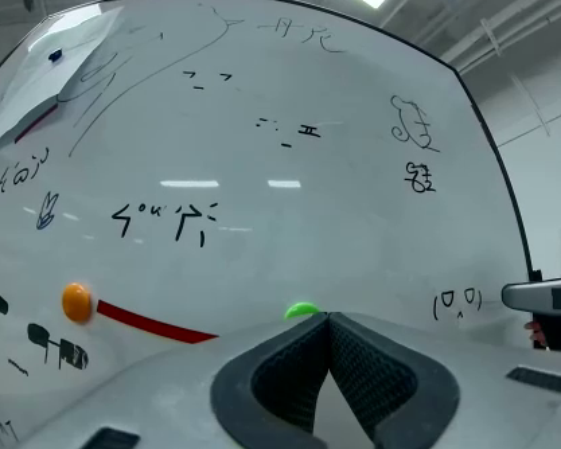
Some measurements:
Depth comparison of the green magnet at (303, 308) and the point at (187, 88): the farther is the point at (187, 88).
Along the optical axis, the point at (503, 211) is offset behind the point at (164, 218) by 6.0 cm.
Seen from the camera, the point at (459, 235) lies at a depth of 19.3 cm.
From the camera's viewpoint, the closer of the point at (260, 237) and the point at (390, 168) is the point at (260, 237).
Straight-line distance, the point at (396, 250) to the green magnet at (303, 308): 10.6 cm.
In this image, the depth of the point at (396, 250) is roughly 17.7 cm.
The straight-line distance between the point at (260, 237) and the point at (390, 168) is 16.5 cm.
